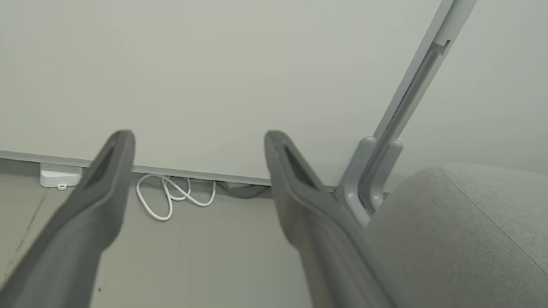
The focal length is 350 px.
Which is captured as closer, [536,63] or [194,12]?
[194,12]

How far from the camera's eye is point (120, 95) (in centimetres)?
66.3

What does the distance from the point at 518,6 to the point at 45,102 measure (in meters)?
1.013

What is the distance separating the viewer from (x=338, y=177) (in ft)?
3.131

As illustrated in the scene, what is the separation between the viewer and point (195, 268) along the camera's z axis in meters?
0.697

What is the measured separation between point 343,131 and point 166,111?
0.422 meters

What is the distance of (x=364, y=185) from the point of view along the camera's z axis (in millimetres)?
988

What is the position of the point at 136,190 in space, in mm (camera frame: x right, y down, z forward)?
(-327, 91, 800)

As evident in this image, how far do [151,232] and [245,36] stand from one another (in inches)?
17.98

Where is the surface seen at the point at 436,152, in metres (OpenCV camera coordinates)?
(0.419, -0.008, 0.987)

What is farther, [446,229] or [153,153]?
[153,153]

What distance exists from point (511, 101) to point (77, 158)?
1.053 m

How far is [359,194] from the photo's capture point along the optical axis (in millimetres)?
1001

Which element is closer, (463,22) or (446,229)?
(446,229)

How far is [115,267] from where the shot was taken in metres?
0.632

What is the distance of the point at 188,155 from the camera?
790 mm

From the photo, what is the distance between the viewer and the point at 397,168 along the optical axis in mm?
994

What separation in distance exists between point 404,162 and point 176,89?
633 mm

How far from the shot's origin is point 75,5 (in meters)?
0.542

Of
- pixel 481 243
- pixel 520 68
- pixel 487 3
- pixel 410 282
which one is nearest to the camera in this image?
pixel 481 243

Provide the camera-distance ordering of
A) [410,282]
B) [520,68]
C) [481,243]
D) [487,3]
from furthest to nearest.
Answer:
[520,68]
[487,3]
[410,282]
[481,243]

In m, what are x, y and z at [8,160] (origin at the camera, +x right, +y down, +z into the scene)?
(-0.637, 0.023, 0.740)

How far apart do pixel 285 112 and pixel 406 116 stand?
1.005ft
